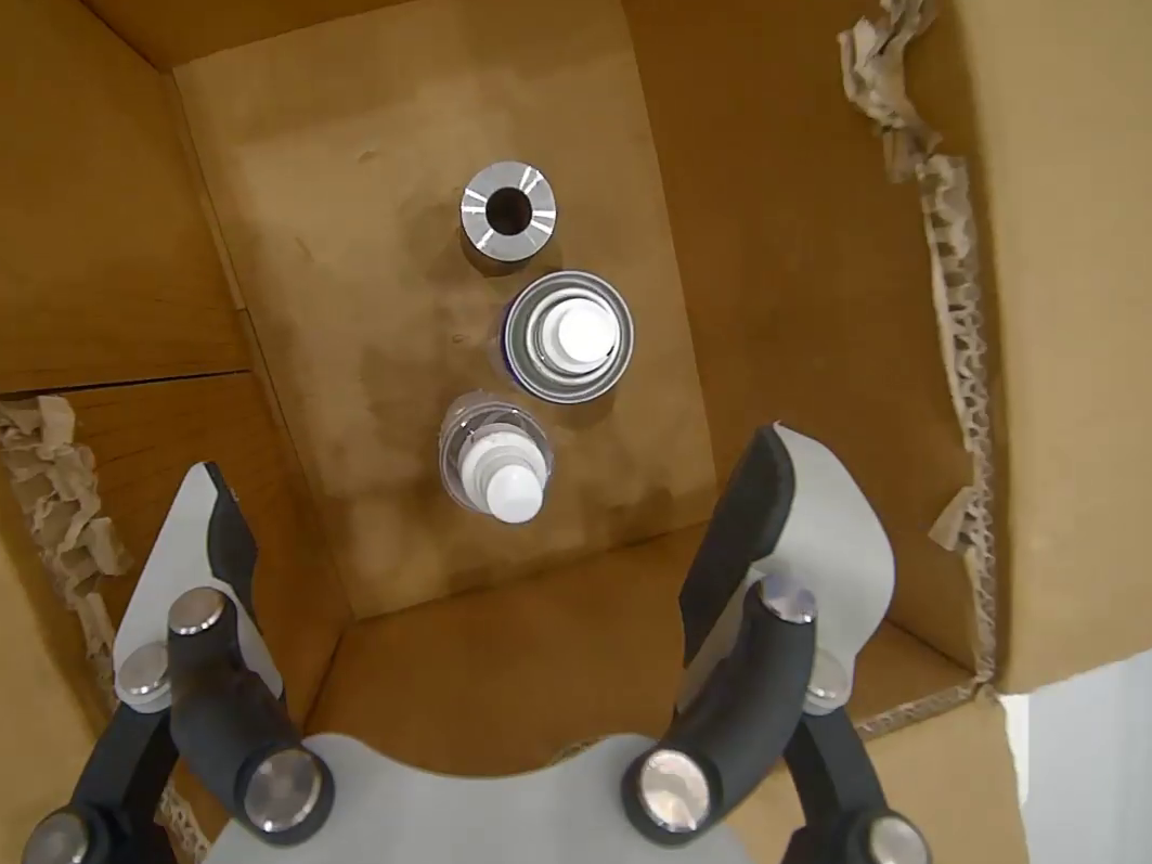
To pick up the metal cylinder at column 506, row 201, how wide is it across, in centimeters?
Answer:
3.9 centimeters.
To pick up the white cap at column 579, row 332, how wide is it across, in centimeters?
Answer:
2.5 centimeters.
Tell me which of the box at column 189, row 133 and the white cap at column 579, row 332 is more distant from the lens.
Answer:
The box.
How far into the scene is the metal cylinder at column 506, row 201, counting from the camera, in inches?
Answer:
8.5 inches.
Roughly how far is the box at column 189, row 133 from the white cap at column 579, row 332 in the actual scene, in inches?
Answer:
8.9 inches.
